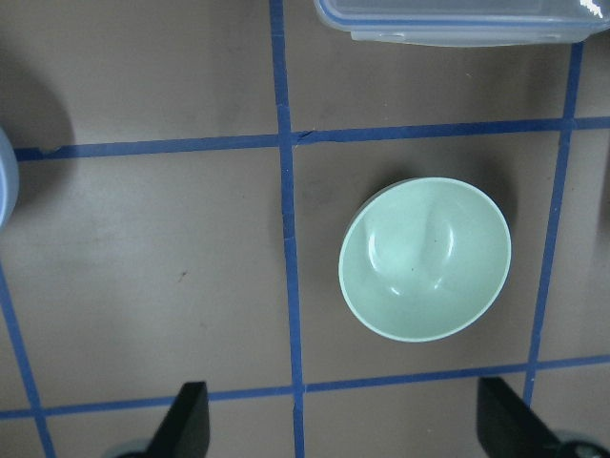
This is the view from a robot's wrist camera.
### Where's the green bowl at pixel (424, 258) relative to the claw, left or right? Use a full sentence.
Relative to my fingers, the green bowl is on my right.

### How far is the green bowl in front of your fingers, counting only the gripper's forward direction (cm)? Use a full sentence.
Along the gripper's pointing direction, the green bowl lies ahead of the fingertips by 23.6 centimetres.

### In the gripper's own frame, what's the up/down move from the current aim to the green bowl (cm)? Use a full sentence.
Relative to where the jaws point in the wrist view, the green bowl is 0.6 centimetres up.

